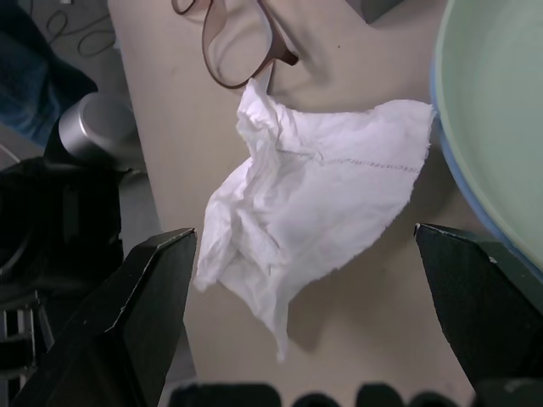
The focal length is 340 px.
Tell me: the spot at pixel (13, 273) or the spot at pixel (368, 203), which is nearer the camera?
The spot at pixel (368, 203).
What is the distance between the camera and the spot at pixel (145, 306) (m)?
0.066m.
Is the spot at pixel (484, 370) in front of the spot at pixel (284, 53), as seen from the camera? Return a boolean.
True
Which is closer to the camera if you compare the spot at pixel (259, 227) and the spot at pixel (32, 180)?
The spot at pixel (259, 227).
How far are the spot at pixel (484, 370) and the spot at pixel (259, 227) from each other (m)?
0.084m.
